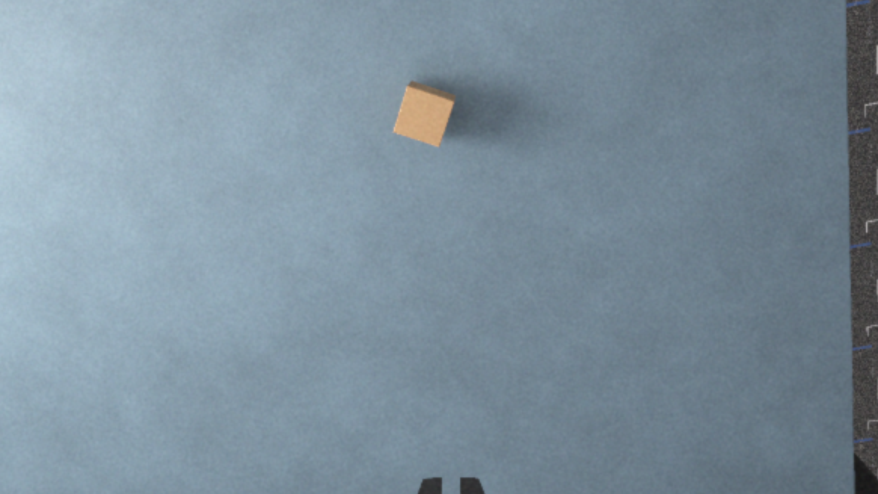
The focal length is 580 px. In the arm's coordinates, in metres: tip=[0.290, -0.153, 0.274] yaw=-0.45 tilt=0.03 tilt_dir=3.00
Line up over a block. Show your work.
Block: pixel (424, 114)
Where the gripper would land: (462, 152)
Offset right in the picture ≈ -0.021 m
Offset up in the picture ≈ 0.029 m
Picture right, in the arm's axes = (cos(yaw), sin(yaw)) = (cos(-0.45), sin(-0.45)) = (0.900, -0.435)
Picture up, in the arm's axes = (-sin(yaw), cos(yaw)) = (0.435, 0.900)
Move = offset right · picture right + offset up · picture up = -0.021 · (0.900, -0.435) + 0.029 · (0.435, 0.900) = (-0.006, 0.035) m
New position = tip + move = (0.290, -0.153) + (-0.006, 0.035) = (0.284, -0.118) m
Distance to move = √((-0.006)² + 0.035²) = 0.036 m
Lined up to begin with (within 0.02 m)? 0.036 ≥ 0.02, so no
